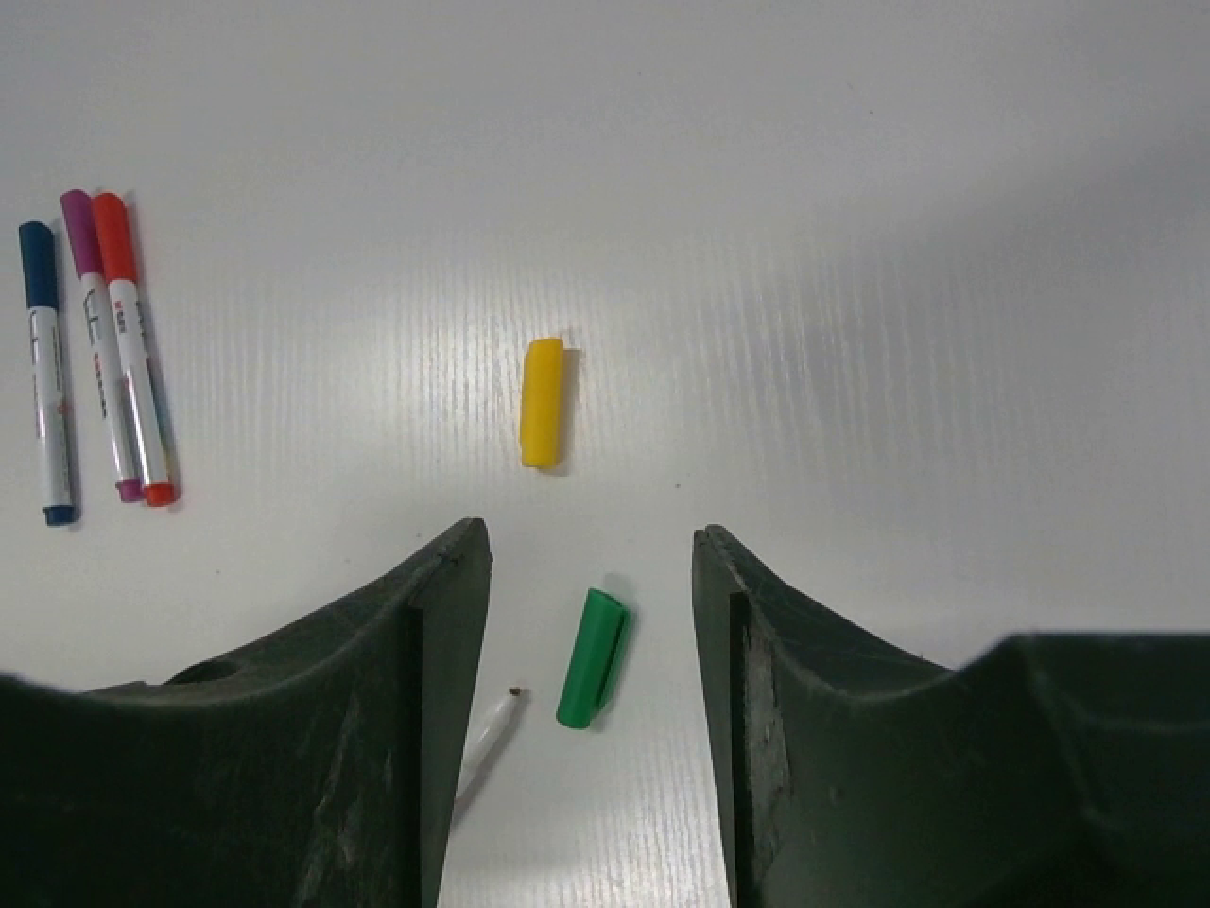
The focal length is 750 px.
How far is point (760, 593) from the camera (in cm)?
10.3
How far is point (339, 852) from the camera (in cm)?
7.3
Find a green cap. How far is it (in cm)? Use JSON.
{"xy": [594, 657], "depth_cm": 22.3}
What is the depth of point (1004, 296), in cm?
20.3
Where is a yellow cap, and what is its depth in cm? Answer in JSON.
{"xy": [543, 401], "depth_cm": 23.8}
